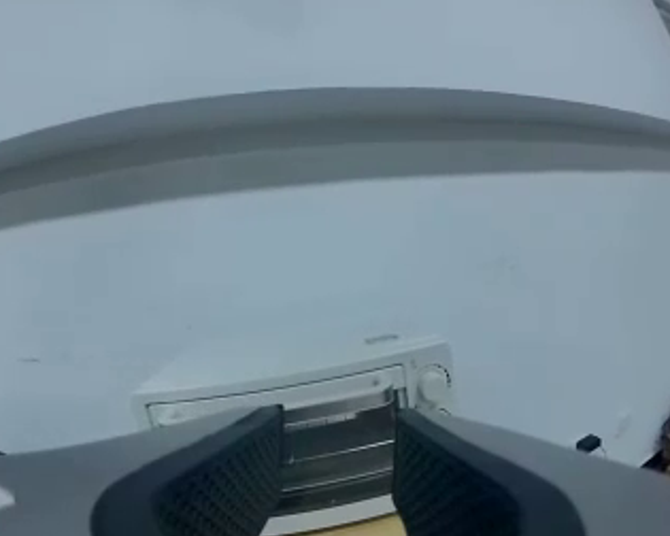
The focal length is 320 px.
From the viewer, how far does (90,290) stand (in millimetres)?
701

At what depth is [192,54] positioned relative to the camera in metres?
0.571

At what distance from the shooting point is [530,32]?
0.705 metres

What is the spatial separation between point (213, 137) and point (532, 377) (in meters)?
1.145

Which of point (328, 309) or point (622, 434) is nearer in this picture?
point (328, 309)

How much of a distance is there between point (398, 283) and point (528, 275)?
418 millimetres

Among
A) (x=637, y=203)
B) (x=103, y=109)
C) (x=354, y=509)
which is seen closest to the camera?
(x=354, y=509)

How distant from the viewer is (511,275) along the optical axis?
85.2 centimetres

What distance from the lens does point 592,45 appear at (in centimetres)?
75.1

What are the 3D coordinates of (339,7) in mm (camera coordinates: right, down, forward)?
(5, -601, 617)

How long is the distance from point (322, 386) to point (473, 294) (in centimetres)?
59.3

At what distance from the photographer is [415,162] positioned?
824mm

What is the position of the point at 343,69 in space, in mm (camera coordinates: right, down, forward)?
(16, -428, 623)

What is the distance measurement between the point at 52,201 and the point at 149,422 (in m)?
0.713

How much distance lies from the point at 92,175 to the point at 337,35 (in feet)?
2.298

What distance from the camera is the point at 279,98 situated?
0.657 meters

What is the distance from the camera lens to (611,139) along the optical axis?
37.56 inches

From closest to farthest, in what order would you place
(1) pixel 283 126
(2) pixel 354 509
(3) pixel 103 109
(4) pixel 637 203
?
(2) pixel 354 509 → (3) pixel 103 109 → (1) pixel 283 126 → (4) pixel 637 203

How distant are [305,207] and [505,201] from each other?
1.898 feet

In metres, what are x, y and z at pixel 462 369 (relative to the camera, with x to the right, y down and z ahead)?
(0.350, 0.281, 0.829)

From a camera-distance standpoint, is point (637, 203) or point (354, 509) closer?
point (354, 509)

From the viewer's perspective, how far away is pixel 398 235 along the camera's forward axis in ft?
2.637

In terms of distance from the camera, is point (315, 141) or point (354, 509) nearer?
point (354, 509)
